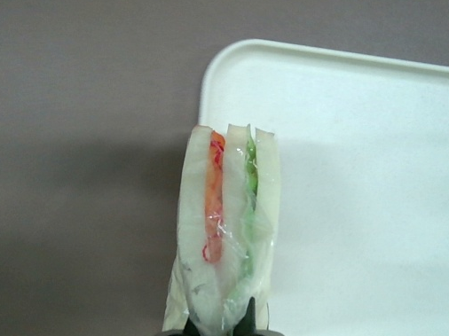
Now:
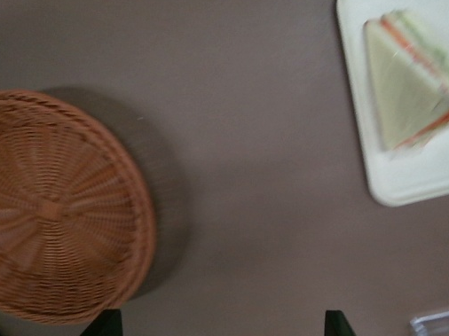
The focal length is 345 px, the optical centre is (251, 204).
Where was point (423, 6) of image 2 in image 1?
[334, 136]
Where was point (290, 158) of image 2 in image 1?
[80, 265]
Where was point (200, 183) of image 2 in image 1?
out of view
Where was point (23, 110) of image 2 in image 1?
out of view
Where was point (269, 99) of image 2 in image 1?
[72, 170]
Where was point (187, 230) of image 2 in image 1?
out of view
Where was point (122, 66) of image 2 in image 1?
out of view
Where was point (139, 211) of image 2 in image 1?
out of view
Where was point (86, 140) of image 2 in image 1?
out of view
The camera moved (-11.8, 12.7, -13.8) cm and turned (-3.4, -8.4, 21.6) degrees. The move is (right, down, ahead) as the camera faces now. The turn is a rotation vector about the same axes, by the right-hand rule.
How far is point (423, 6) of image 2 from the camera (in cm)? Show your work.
Match in image 1: (334, 136)
Lens distortion: small
Corrected for the turn = (334, 136) rotated by (3.4, 8.4, -21.6) degrees = (353, 74)
Parallax in x = 353 - 423 = -70 px
Pixels from centre = 353 - 251 = 102 px
Depth = (focal length * move right - pixels from centre * move ahead) / parallax = (345 * (-11.8) - 102 * (-13.8)) / (-70) = (-4071 - (-1407.6)) / (-70) = -2663.4 / (-70) = 38.0 cm
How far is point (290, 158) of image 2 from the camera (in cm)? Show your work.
Match in image 1: (80, 265)
Lens distortion: small
Corrected for the turn = (80, 265) rotated by (3.4, 8.4, -21.6) degrees = (168, 287)
Parallax in y = 287 - 158 = 129 px
Pixels from centre = 287 - 204 = 83 px
Depth = (focal length * move down - pixels from centre * move ahead) / parallax = (345 * 12.7 - 83 * (-13.8)) / 129 = (4381.5 - (-1145.4)) / 129 = 5526.9 / 129 = 42.8 cm
